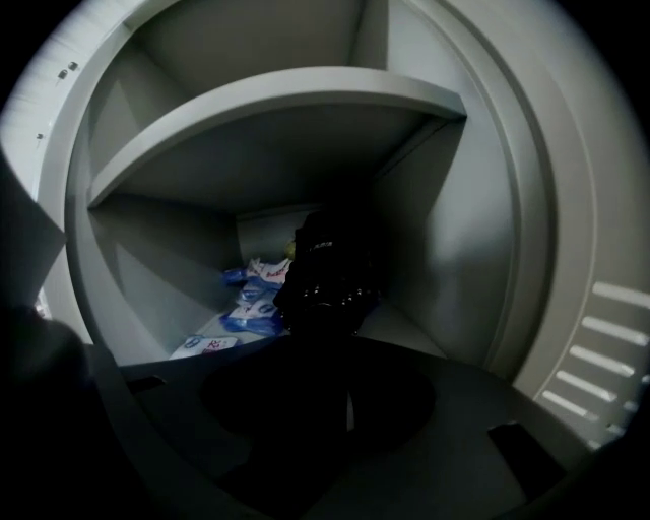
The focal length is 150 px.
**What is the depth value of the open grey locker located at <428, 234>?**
About 133 millimeters from the camera.

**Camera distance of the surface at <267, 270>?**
About 227 millimeters.

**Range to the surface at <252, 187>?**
The camera is 210 millimeters from the surface at <252, 187>.

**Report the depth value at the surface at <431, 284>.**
Its depth is about 136 millimeters.

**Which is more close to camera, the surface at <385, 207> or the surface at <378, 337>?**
the surface at <378, 337>

